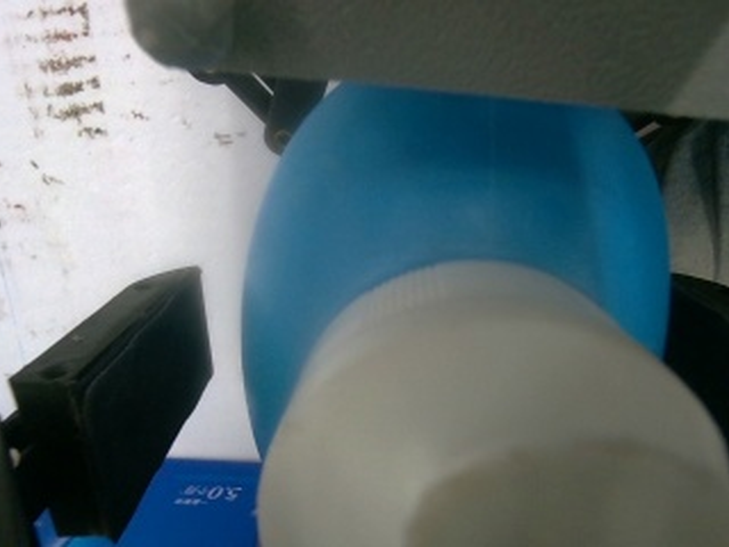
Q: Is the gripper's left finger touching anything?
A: No, there is a visible gap between the left finger and the nearest object.
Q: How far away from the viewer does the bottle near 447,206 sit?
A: Estimated at 7.3 centimetres.
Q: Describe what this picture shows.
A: A close view from a gripper camera shows a blue bottle with a large whitish cap between black fingers, with a white surface marked with dark specks and a blue printed item behind.
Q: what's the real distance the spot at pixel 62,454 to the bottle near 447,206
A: About 6.3 centimetres.
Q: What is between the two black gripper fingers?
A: A blue bottle with a white cap
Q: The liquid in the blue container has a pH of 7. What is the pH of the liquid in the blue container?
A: The liquid in the blue container has a pH of 7.
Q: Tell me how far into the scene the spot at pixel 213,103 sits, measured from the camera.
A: It's 24.0 centimetres away.
